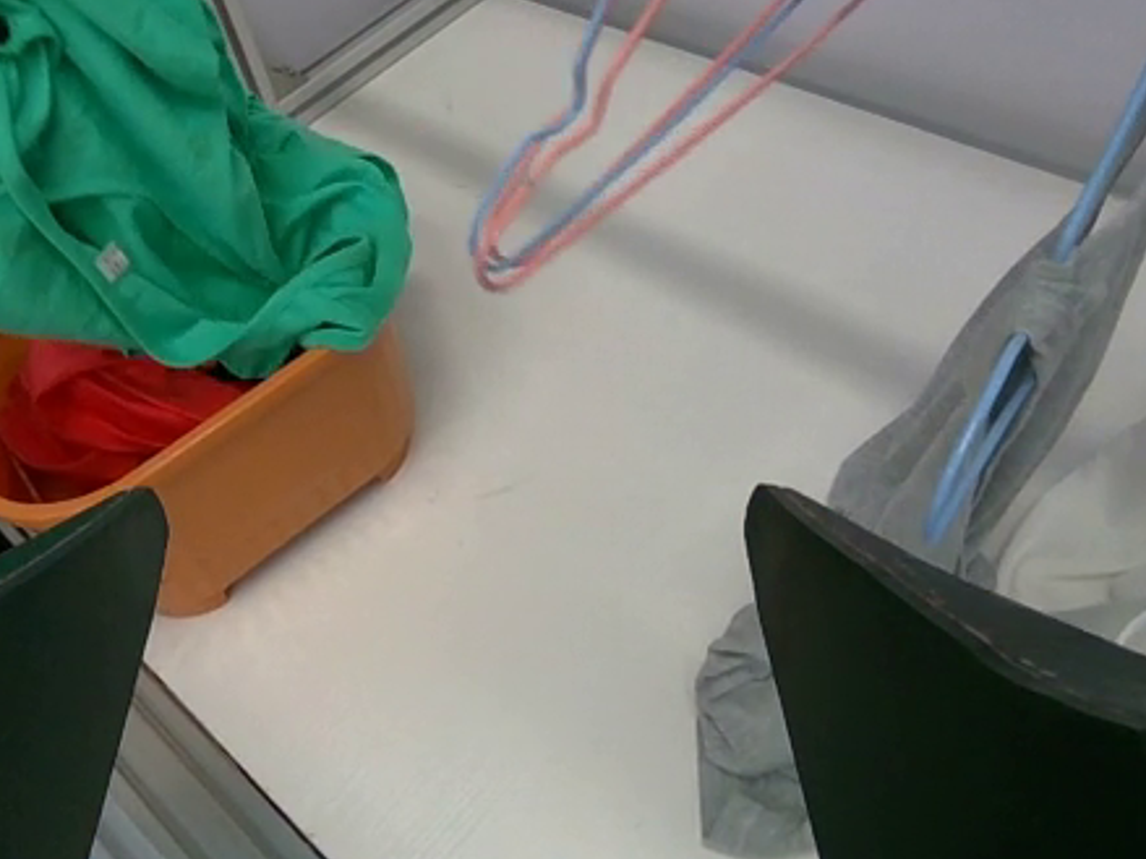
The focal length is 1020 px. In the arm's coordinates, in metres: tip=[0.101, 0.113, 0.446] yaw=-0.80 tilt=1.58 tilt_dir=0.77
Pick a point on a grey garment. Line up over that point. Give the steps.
Grey garment: at (1063, 304)
Spot straight below the gripper: below the picture
Error right in the picture ≈ 0.146 m
Error up in the picture ≈ 0.106 m
Picture right, in the arm's axes = (cos(yaw), sin(yaw)) = (cos(-0.80), sin(-0.80)) = (0.697, -0.717)
Picture up, in the arm's axes = (-sin(yaw), cos(yaw)) = (0.717, 0.697)
Move = error right * picture right + error up * picture up = 0.146 * (0.697, -0.717) + 0.106 * (0.717, 0.697) = (0.178, -0.031) m
Target = tip + move = (0.101, 0.113) + (0.178, -0.031) = (0.279, 0.082) m
Distance to move = sqrt(0.178^2 + (-0.031)^2) = 0.181 m
Lined up to begin with (within 0.02 m)? 0.181 >= 0.02, so no
